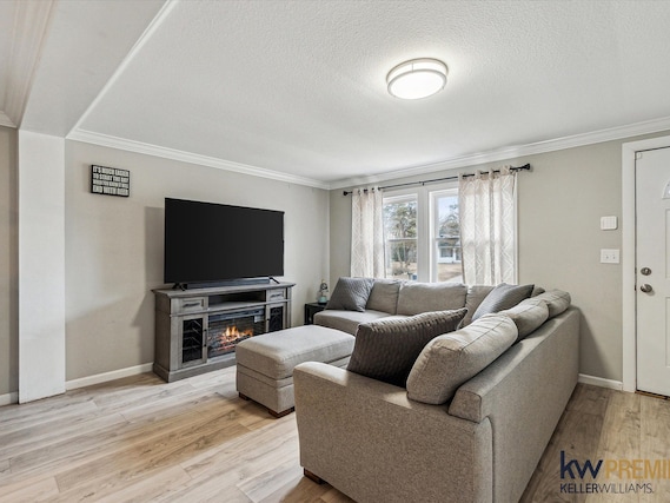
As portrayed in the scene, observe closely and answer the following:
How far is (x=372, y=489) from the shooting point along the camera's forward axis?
1527mm

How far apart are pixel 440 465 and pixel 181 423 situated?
6.48ft

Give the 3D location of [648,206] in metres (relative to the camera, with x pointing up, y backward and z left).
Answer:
(0.39, -2.98, -2.71)

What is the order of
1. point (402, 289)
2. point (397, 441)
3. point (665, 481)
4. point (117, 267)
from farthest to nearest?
point (402, 289) → point (117, 267) → point (665, 481) → point (397, 441)

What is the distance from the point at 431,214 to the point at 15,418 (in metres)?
4.43

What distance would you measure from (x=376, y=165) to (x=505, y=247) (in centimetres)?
182

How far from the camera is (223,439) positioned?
2.27m

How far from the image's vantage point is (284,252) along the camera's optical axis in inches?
188

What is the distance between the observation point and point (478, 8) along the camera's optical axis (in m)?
1.56

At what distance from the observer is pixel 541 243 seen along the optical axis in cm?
352

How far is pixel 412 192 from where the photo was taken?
4.57 metres

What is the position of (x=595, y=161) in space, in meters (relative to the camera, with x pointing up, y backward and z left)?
(0.84, -3.23, -2.44)

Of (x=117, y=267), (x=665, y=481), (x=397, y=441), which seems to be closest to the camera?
(x=397, y=441)

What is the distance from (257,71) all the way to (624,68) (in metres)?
2.22

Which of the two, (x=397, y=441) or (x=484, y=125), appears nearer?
(x=397, y=441)

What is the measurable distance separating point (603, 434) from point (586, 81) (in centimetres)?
235

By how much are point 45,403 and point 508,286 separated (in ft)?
13.5

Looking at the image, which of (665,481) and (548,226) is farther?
(548,226)

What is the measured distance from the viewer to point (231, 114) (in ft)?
9.02

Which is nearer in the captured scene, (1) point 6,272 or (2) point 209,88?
(2) point 209,88

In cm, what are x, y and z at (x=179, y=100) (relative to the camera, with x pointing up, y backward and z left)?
(110, -249, 114)

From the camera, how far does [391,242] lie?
4855mm

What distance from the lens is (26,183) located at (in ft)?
9.07
